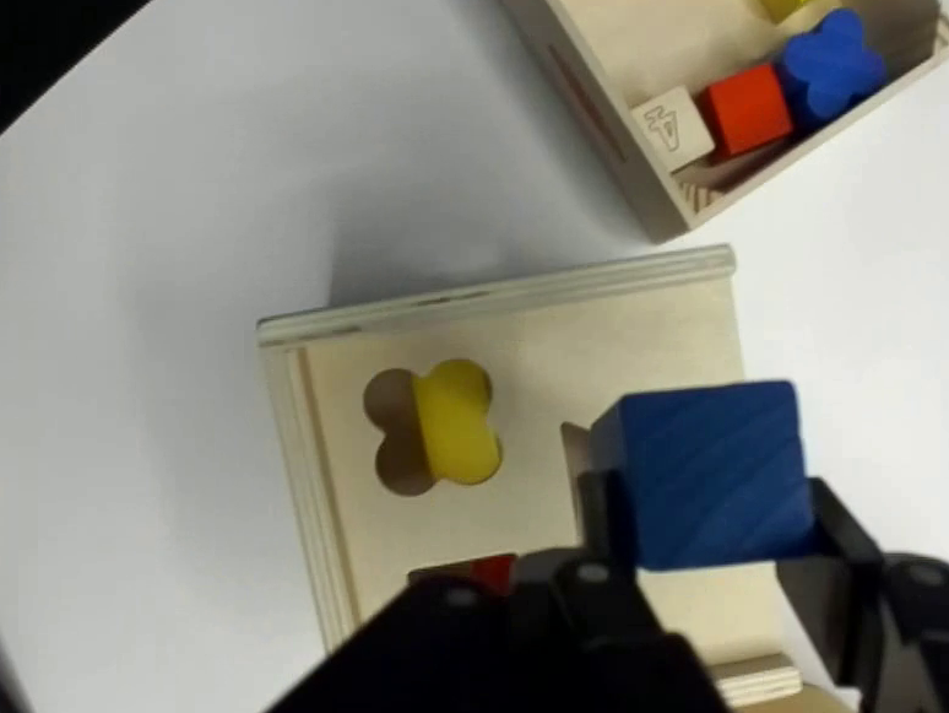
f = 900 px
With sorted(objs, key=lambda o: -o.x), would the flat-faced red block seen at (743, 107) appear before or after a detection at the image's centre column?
before

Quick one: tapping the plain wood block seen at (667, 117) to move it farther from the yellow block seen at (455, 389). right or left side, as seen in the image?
left

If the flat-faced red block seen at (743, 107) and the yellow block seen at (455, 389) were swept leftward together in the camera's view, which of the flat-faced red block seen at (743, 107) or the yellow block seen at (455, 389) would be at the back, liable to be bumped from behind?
the flat-faced red block

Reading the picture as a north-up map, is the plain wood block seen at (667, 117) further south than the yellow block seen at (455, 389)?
no

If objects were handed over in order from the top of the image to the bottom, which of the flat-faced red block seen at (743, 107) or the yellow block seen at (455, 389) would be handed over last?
the yellow block

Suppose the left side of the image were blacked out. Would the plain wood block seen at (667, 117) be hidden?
no

